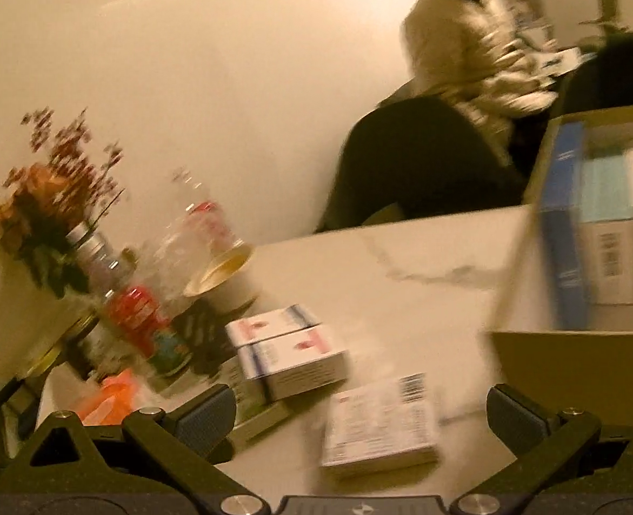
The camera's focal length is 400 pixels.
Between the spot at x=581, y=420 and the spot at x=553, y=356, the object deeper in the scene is the spot at x=553, y=356.
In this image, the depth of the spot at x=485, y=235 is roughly 0.426 m.
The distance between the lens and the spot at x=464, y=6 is 0.883 m.
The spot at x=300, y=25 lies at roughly 1.104 m from the camera.
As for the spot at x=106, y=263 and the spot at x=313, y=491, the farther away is the spot at x=106, y=263.
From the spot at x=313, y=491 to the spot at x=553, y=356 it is 0.200 m.
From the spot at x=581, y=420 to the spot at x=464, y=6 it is 1.128 m.
